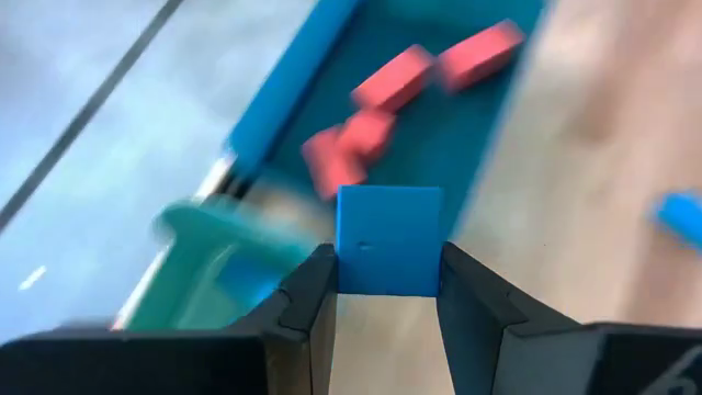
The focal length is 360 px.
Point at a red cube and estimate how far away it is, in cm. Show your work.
Location: (480, 54)
Edges: (444, 74), (521, 35)
Apparent size = sqrt((521 - 444)^2 + (74 - 35)^2) = 86 px
True size ≈ 8.3 cm
Depth = focal length * true size / apparent size = 360 * 8.3 / 86 = 34.7 cm
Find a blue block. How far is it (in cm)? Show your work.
Location: (388, 240)
Edges: (387, 294), (391, 186)
Apparent size = sqrt((391 - 387)^2 + (294 - 186)^2) = 108 px
True size ≈ 2.9 cm
Depth = focal length * true size / apparent size = 360 * 2.9 / 108 = 9.7 cm
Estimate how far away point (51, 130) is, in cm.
146.6
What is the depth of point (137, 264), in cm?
122.8
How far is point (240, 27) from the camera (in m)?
1.526
